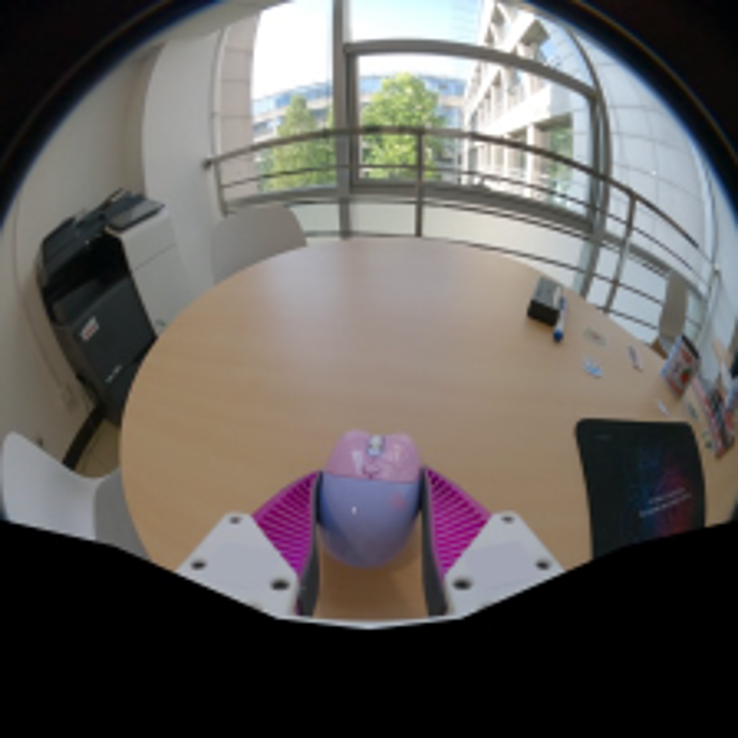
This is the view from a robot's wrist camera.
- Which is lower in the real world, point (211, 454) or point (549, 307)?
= point (211, 454)
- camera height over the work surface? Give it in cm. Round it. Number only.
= 21
